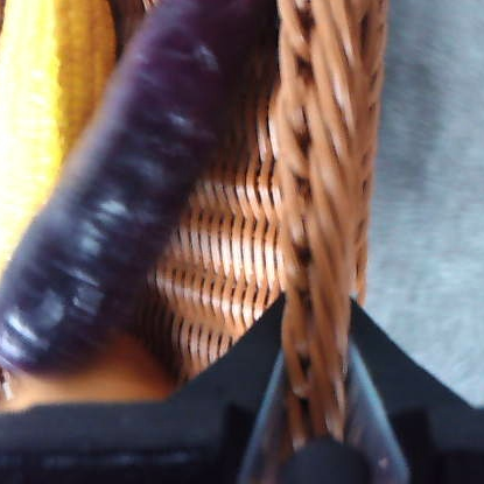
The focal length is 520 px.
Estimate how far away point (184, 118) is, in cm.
13.6
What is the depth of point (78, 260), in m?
0.138
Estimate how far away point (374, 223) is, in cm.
18.6
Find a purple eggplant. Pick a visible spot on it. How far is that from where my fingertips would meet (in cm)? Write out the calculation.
Where the fingertips would meet: pixel (320, 303), depth ≈ 13.4 cm
Purple eggplant: pixel (138, 169), depth ≈ 13.5 cm
Forward = object depth − fingertip depth = 13.5 − 13.4 = 0.1 cm
Right of the fingertips ≈ -4.7 cm
Down from the fingertips ≈ -3.4 cm
Straight-line distance = √(forward² + right² + down²) = √(0.1² + (-4.7)² + (-3.4)²) = 5.8 cm
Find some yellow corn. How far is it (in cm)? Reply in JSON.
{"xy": [44, 77], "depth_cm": 15.9}
